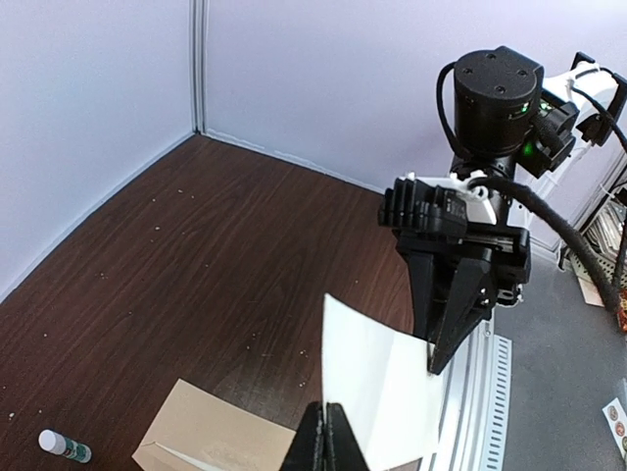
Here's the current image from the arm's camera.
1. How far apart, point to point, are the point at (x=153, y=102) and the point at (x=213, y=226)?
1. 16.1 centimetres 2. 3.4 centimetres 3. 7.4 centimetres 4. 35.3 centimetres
4. 35.3 centimetres
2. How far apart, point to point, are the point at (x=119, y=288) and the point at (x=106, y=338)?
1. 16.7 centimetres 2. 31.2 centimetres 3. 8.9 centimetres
3. 8.9 centimetres
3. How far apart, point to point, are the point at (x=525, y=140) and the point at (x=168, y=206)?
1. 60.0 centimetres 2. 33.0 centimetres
1. 60.0 centimetres
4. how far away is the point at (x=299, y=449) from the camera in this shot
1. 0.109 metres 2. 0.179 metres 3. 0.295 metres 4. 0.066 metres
4. 0.066 metres
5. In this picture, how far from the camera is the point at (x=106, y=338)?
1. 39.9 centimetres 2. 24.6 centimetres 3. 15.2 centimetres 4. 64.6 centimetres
1. 39.9 centimetres
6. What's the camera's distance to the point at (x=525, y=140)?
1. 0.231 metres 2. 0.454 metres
1. 0.231 metres
